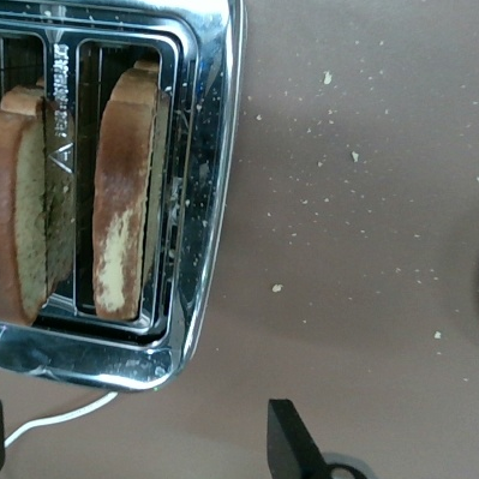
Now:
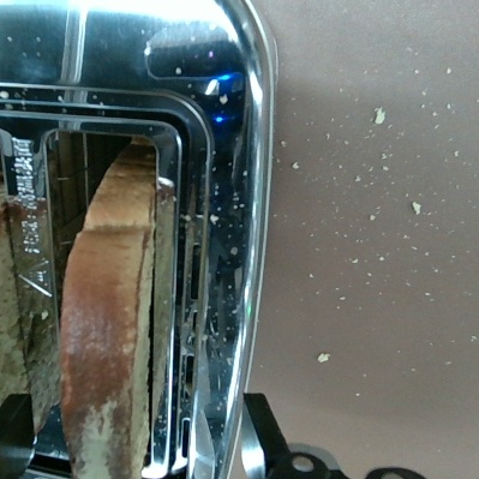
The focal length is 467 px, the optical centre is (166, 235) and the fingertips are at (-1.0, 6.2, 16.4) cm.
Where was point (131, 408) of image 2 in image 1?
[141, 218]
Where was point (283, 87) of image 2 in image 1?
[251, 50]
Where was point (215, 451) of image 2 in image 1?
[189, 306]
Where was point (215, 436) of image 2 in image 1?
[190, 291]
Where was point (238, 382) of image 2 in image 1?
[210, 244]
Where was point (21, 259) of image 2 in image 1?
[51, 143]
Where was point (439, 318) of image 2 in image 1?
[372, 252]
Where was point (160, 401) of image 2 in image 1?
[151, 256]
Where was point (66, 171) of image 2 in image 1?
[88, 79]
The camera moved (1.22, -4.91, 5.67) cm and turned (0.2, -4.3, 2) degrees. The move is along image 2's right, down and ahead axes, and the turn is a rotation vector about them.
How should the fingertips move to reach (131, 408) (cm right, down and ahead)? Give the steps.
Match in image 1: (141, 218)
Lens distortion: small
With the camera's turn undone = (141, 218) rotated by (-0.2, 4.3, -2) degrees = (176, 220)
Disparity in y = 220 − 408 = -188 px
Pixels from centre = 220 − 235 = -15 px
Depth = (focal length × move down − pixels from centre × move ahead) / disparity = (467 × (-4.91) − (-15) × 5.67) / (-188) = (-2292.97 − (-85.05)) / (-188) = -2207.92 / (-188) = 11.7 cm
Right of the camera = (x − centre x) × depth / focal length = (131 − 166) × 11.7 / 467 = -0.9 cm
Down from the camera = (y − centre y) × depth / focal length = (408 − 235) × 11.7 / 467 = 4.3 cm
From the fingertips = (right, down, depth) − fingertips = (-0.9, 4.3, 11.7) − (-1.0, 6.2, 16.4) = (0.1, -1.9, -4.7) cm
Between the fingers? no
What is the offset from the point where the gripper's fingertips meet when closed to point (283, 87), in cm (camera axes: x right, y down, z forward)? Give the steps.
Match in image 1: (251, 50)
Lens distortion: small
With the camera's turn undone = (251, 50) rotated by (-0.2, 4.3, -2) degrees = (281, 45)
Disparity in y = 45 − 87 = -42 px
Pixels from centre = 45 − 235 = -190 px
Depth = (focal length × move down − pixels from centre × move ahead) / disparity = (467 × (-4.91) − (-190) × 5.67) / (-42) = (-2292.97 − (-1077.3)) / (-42) = -1215.67 / (-42) = 28.9 cm
Right of the camera = (x − centre x) × depth / focal length = (283 − 166) × 28.9 / 467 = 7.2 cm
Down from the camera = (y − centre y) × depth / focal length = (87 − 235) × 28.9 / 467 = -9.2 cm
From the fingertips = (right, down, depth) − fingertips = (7.2, -9.2, 28.9) − (-1.0, 6.2, 16.4) = (8.2, -15.4, 12.5) cm
Between the fingers? no
